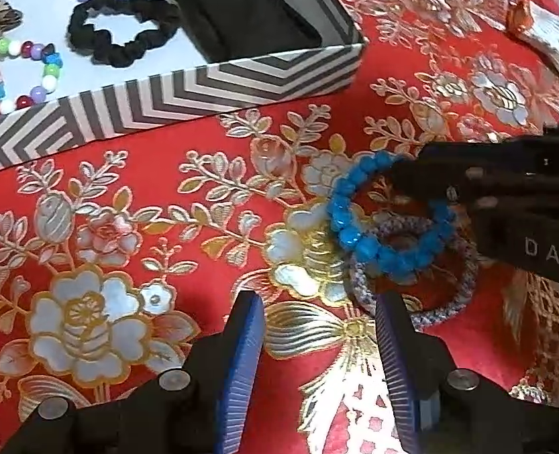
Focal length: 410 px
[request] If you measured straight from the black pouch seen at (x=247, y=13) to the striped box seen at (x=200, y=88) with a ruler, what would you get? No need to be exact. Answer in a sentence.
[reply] The straight-line distance between the black pouch seen at (x=247, y=13) and the striped box seen at (x=200, y=88) is 56 mm.
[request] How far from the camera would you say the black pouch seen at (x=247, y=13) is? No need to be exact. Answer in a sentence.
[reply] The black pouch seen at (x=247, y=13) appears at a camera distance of 194 mm.
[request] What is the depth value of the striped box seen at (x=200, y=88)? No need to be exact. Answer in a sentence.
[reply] The range from the camera to the striped box seen at (x=200, y=88) is 174 mm.
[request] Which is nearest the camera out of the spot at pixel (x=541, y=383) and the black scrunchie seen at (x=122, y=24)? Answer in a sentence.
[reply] For the spot at pixel (x=541, y=383) versus the black scrunchie seen at (x=122, y=24), closer to the camera is the spot at pixel (x=541, y=383).
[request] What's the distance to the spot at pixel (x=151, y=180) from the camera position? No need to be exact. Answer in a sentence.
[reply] The spot at pixel (x=151, y=180) has a depth from the camera of 181 mm.
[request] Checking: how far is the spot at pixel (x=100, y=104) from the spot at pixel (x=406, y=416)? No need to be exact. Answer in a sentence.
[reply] The spot at pixel (x=100, y=104) and the spot at pixel (x=406, y=416) are 160 mm apart.
